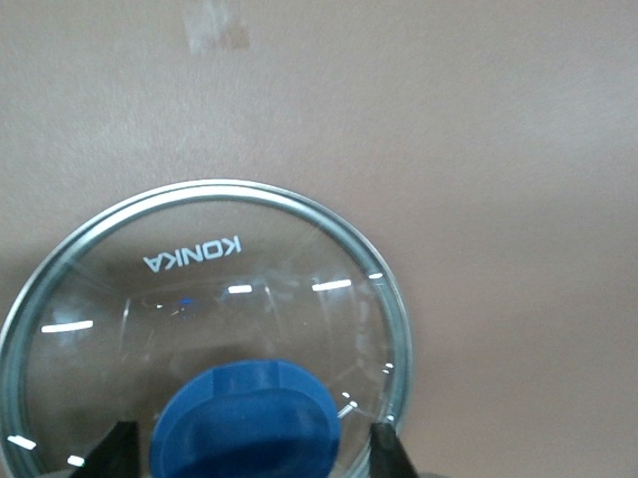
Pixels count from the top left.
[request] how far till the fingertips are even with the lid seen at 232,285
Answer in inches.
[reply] 0.8 inches ahead.
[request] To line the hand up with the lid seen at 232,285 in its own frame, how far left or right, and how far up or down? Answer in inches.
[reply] You'd move 0.4 inches to the left and 2.1 inches up.
